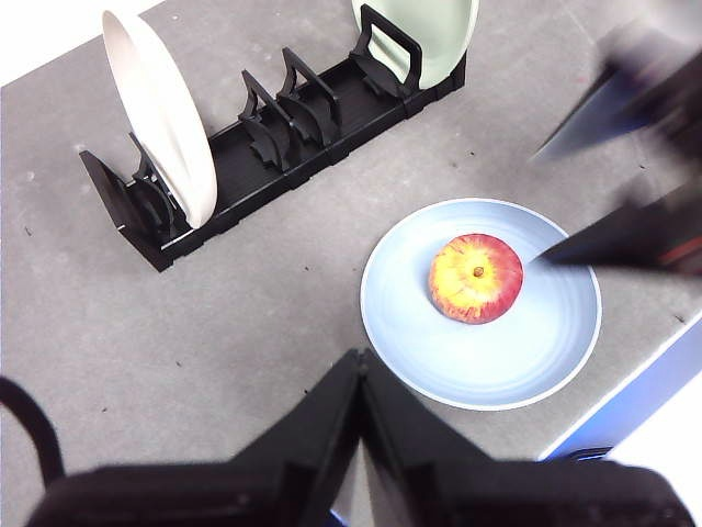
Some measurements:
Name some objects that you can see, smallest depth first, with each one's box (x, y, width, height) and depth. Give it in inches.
- red apple: [429, 234, 94, 90], 16.2 in
- light blue plate: [361, 199, 240, 211], 16.3 in
- white plate: [103, 11, 114, 217], 19.7 in
- white plate: [352, 0, 127, 89], 20.1 in
- black dish rack: [80, 4, 386, 267], 21.2 in

